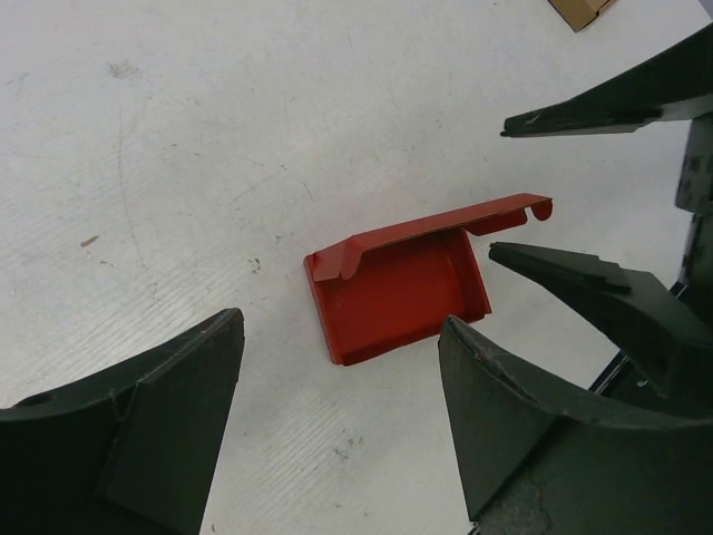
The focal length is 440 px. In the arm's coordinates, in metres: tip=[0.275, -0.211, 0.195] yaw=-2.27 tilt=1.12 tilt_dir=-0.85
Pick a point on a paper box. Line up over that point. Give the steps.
Paper box: pixel (396, 294)
Going straight down, the gripper lands at: (277, 344)
Error right in the picture ≈ 0.092 m
Error up in the picture ≈ 0.042 m
Picture right, in the arm's axes = (cos(yaw), sin(yaw)) = (cos(-2.27), sin(-2.27)) = (-0.644, -0.765)
Picture up, in the arm's axes = (-sin(yaw), cos(yaw)) = (0.765, -0.644)
Move = error right × picture right + error up × picture up = 0.092 × (-0.644, -0.765) + 0.042 × (0.765, -0.644) = (-0.027, -0.097) m
Goal = tip + move = (0.275, -0.211) + (-0.027, -0.097) = (0.248, -0.308) m
Length of the move = √((-0.027)² + (-0.097)²) = 0.101 m
Lined up to begin with (within 0.02 m)? 0.101 ≥ 0.02, so no
